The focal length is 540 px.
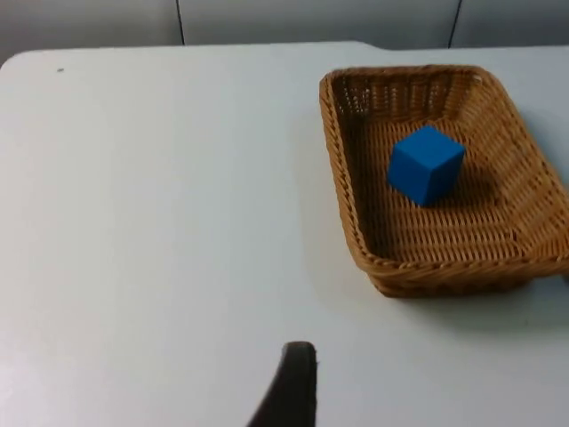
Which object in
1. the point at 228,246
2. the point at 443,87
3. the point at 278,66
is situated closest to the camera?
the point at 228,246

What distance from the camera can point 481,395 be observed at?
432mm

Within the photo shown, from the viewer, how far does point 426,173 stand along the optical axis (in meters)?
0.522

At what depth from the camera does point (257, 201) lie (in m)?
0.576

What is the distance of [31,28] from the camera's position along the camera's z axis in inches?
32.56

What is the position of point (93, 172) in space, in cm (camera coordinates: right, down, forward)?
(-21.5, -5.7, 60.7)

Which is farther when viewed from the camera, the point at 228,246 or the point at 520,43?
the point at 520,43

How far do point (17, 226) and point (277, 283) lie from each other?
10.68 inches

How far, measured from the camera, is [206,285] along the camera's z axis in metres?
0.503

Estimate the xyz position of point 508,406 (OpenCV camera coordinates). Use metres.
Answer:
(0.171, 0.142, 0.426)

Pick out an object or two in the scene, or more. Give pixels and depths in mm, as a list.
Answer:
- basket (355,231): 460 mm
- blue cube (425,165): 519 mm

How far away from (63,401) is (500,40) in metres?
0.780

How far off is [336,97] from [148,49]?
0.315 m

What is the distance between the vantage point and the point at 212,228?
55.1 cm

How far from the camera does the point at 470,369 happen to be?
44.7cm

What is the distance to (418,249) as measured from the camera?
51.9cm

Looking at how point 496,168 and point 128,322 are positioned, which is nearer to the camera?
point 128,322

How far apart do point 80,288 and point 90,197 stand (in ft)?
0.393
